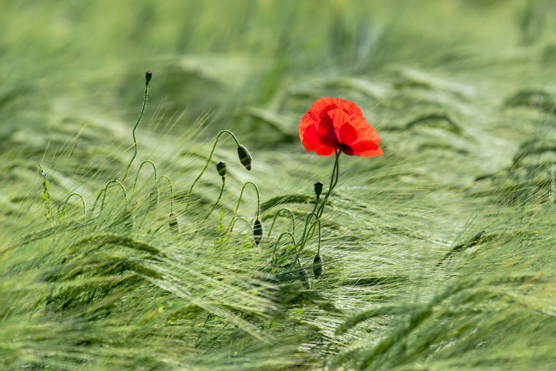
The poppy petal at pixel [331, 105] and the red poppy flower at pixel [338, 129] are 2.4 cm apart.
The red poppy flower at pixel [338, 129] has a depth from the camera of 71.9 cm.
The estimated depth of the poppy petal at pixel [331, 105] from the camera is 72.7 cm.
